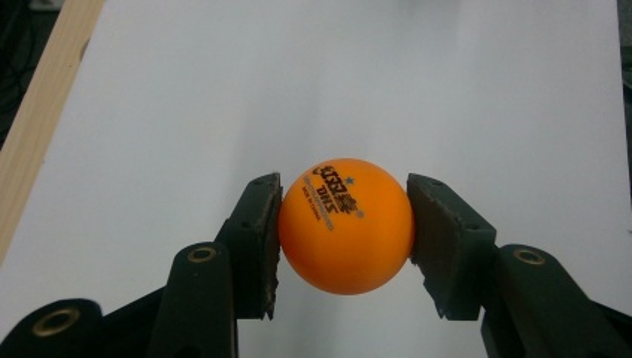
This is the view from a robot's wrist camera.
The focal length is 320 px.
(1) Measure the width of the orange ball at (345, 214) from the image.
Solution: about 1.3 in
